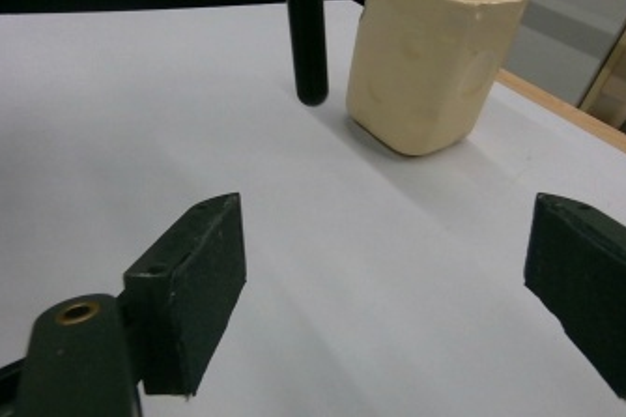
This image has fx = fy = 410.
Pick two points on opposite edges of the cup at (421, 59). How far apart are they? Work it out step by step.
True size ≈ 9.5 cm
Edges: (356, 47), (496, 73)
Size in the image = sqrt((496 - 356)^2 + (73 - 47)^2) = 142 px
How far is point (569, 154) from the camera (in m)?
0.33
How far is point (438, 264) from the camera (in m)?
0.22
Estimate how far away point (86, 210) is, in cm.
20.6
